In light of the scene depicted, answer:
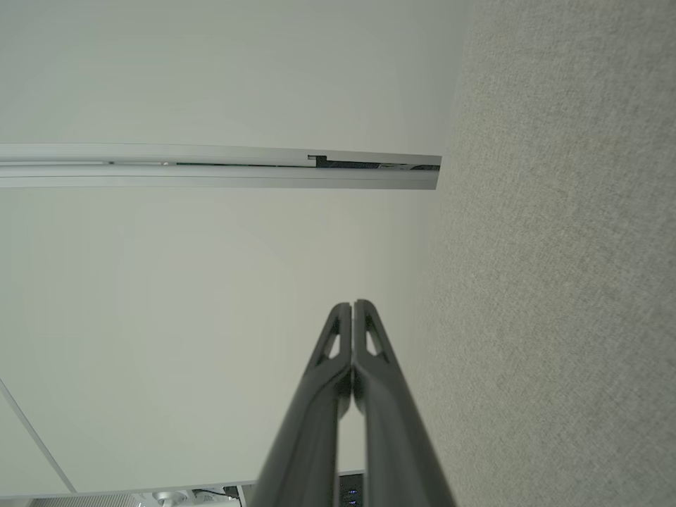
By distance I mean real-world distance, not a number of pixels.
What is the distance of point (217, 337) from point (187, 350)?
0.073m

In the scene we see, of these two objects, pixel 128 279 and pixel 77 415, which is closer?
pixel 128 279

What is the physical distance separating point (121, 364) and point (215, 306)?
0.263m

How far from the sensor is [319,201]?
1.846ft

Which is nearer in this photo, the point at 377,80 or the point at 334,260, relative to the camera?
the point at 377,80

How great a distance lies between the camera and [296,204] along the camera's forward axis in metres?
0.567

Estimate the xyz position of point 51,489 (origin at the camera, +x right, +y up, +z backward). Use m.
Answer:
(-0.756, -0.624, -0.892)

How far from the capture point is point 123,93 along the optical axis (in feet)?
1.642

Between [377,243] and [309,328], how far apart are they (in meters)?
0.221

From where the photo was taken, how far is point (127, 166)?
0.542 metres

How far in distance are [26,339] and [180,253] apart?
0.403 metres

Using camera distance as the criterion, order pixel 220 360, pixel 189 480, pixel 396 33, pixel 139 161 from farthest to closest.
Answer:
pixel 189 480
pixel 220 360
pixel 139 161
pixel 396 33

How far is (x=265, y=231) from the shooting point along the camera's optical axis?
587 mm

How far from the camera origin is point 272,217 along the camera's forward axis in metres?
0.577

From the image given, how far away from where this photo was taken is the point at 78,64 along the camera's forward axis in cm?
48.2

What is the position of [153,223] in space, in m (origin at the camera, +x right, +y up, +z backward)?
(-0.306, 0.050, -0.579)

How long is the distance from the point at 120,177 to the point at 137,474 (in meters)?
0.799

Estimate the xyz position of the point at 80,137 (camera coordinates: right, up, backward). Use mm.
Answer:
(-394, 178, -529)

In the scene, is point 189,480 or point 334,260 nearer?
point 334,260

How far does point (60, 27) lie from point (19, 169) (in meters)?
0.225

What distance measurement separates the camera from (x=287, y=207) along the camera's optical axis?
0.569m

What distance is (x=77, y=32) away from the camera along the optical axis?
18.27 inches

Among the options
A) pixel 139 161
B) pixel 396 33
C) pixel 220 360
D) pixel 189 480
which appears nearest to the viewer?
pixel 396 33
